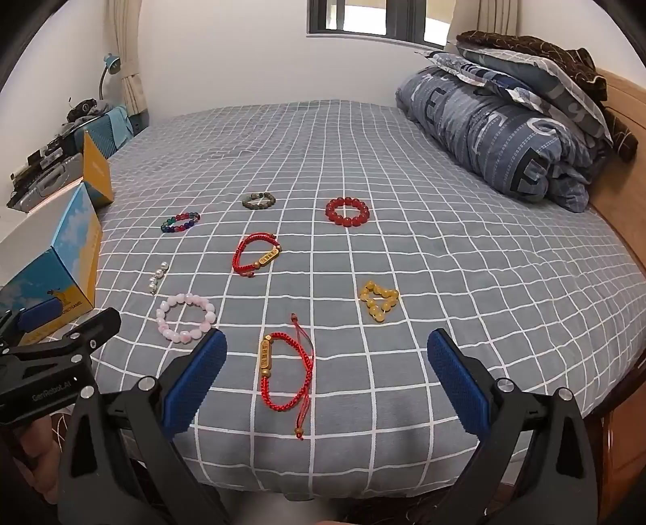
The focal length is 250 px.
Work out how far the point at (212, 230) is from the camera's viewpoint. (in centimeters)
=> 34.5 cm.
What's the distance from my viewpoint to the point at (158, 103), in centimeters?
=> 94.2 cm.
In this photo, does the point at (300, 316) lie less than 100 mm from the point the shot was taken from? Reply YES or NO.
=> NO.
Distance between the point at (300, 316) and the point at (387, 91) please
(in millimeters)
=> 1237 mm.
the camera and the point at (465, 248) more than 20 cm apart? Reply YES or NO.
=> YES.
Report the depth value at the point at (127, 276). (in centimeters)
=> 27.1 cm.
